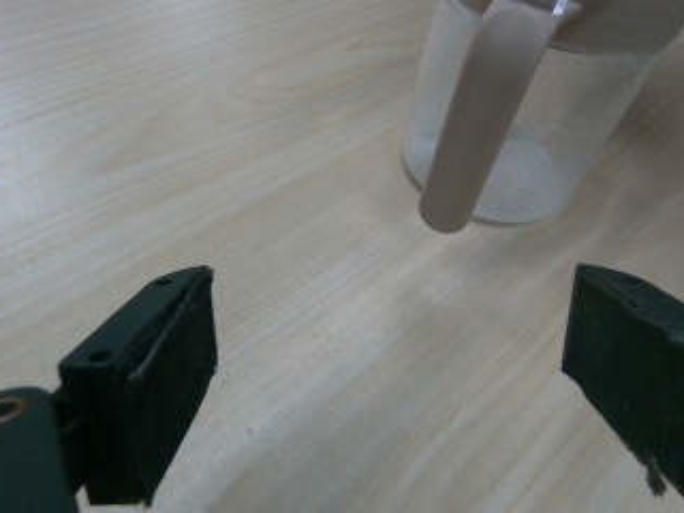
The picture puts the jar near x=526, y=137 at a depth of 15.8 centimetres.
In terms of distance to the camera, between the pale strip near x=475, y=129 and the surface at x=174, y=127 the larger belongs to the surface at x=174, y=127.
The surface at x=231, y=321 is farther from the camera than the surface at x=178, y=460 by 2.8 centimetres.
distance from the pale strip near x=475, y=129 to the jar near x=526, y=137 is roughly 4.2 centimetres
The surface at x=7, y=201 is at a depth of 17.5 centimetres.
Of the surface at x=554, y=212 and the surface at x=462, y=293, the one in front from the camera's view is the surface at x=462, y=293.
